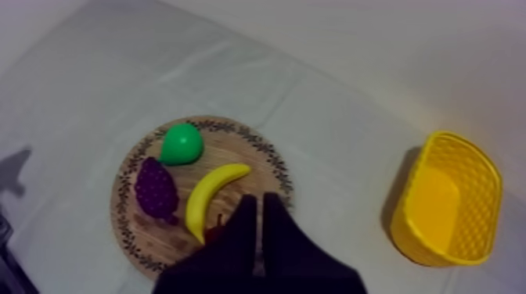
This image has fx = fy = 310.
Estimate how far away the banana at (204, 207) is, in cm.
48.8
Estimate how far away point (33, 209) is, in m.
0.43
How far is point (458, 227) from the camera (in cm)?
47.6
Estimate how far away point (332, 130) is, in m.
0.56
